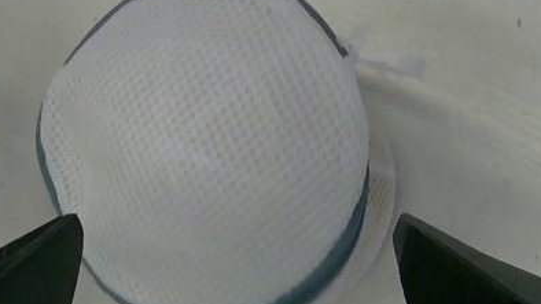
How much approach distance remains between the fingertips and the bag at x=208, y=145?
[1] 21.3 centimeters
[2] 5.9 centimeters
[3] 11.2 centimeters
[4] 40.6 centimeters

[2] 5.9 centimeters

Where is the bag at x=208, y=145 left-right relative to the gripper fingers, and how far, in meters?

0.011 meters to the left

